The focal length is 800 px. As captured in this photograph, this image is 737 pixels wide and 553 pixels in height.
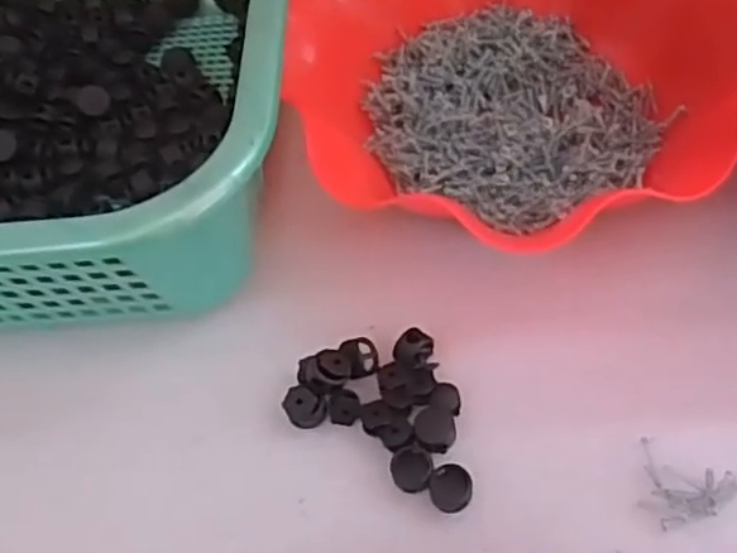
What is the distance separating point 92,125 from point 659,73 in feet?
0.961

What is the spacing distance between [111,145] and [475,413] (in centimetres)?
23.2

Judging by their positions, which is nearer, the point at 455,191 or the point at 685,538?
the point at 685,538

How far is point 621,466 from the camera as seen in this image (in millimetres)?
309

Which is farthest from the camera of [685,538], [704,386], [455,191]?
[455,191]

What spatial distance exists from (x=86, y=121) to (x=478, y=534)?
293 millimetres

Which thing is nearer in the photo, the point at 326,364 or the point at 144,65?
the point at 326,364

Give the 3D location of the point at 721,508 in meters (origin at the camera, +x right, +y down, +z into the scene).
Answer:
(0.134, 0.089, 0.294)

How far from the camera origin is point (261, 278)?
15.23 inches

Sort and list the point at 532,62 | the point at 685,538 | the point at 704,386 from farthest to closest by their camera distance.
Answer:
the point at 532,62
the point at 704,386
the point at 685,538

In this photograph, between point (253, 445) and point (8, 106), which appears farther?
point (8, 106)

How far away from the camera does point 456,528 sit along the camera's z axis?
0.310 metres

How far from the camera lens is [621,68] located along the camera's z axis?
418 millimetres

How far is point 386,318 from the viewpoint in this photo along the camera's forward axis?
1.217 ft

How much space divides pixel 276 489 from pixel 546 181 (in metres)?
0.182

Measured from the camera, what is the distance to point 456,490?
310mm

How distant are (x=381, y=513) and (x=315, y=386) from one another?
0.190 ft

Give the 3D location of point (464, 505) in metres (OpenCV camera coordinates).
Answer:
(0.038, 0.090, 0.310)

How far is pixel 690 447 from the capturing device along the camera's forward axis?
1.018ft

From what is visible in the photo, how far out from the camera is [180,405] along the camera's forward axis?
35.4 centimetres

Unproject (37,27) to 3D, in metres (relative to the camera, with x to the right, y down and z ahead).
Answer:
(-0.191, -0.145, 0.490)

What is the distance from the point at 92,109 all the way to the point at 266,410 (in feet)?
0.644

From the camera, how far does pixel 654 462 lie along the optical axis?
0.309 m
